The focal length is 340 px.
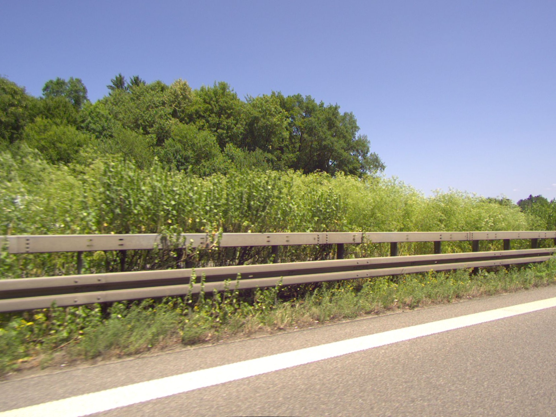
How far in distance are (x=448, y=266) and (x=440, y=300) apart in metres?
0.86

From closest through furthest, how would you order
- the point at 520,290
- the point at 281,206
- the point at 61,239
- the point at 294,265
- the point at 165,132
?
the point at 61,239, the point at 294,265, the point at 281,206, the point at 520,290, the point at 165,132

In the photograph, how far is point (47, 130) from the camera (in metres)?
33.0

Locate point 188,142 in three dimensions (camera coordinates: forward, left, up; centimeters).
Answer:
(3250, 858, 607)

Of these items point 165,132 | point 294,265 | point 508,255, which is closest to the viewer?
point 294,265

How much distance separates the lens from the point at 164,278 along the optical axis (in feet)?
13.2

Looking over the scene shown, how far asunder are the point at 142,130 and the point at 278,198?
35.4 metres

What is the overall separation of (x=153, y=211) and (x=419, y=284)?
14.8 feet

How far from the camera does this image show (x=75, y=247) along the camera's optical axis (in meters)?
3.70

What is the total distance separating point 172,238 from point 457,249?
6.79 meters

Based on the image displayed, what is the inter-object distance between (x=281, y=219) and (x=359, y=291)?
1608 mm

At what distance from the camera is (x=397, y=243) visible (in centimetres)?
740

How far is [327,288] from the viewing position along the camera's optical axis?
5.32 m

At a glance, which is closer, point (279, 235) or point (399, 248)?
point (279, 235)

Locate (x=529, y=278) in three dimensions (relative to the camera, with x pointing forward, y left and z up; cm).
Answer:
(771, -552, -148)

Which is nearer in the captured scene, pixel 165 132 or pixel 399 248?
pixel 399 248

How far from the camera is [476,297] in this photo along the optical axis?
20.4ft

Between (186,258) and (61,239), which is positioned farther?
(186,258)

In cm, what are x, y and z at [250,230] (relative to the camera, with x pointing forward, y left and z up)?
(496, 40, -31)

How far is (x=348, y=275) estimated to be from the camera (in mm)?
5519

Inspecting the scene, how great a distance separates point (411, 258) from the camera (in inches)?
247

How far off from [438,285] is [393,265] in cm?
90

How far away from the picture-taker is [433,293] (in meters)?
6.00
